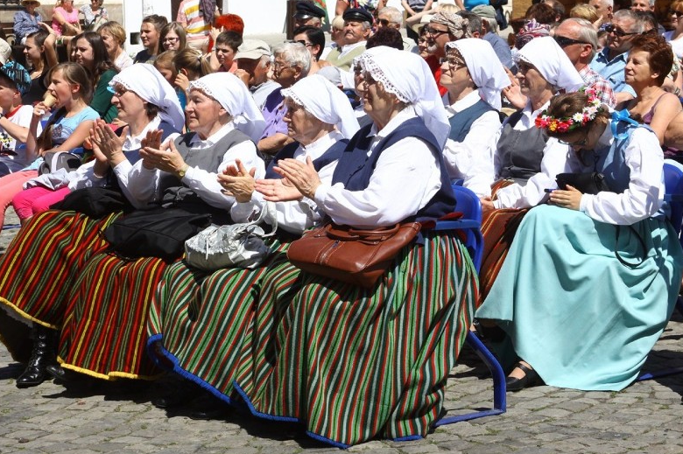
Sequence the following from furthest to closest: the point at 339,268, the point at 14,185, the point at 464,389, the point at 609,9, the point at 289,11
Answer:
the point at 289,11
the point at 609,9
the point at 14,185
the point at 464,389
the point at 339,268

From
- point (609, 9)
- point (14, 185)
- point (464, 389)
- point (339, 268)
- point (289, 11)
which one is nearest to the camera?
point (339, 268)

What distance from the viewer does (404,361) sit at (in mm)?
8527

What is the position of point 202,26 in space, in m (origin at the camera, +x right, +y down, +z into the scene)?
(-1.59, -2.30, 23.99)

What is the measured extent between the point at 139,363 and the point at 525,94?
9.48 ft

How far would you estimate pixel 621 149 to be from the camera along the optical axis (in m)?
9.88

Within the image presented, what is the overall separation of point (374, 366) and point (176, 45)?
10883 millimetres

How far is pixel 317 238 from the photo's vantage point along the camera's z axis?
338 inches

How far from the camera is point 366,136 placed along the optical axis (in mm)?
9261

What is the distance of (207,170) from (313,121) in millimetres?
697

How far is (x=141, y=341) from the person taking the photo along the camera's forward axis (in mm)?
9726

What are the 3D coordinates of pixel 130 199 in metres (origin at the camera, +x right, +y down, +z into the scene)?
(-1.08, -0.14, 10.76)

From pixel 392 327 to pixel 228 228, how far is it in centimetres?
122

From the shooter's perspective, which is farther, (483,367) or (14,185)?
(14,185)

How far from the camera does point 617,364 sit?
32.3 feet

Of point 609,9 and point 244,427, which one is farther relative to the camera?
point 609,9

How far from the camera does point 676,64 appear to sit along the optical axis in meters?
14.6

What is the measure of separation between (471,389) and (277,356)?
4.71 ft

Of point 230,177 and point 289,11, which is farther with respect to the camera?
point 289,11

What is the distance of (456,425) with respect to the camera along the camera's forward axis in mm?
8906

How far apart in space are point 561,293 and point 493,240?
0.53 meters

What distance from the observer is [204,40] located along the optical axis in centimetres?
2262

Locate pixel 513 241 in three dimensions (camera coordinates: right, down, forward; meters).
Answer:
(0.82, 0.07, 10.00)
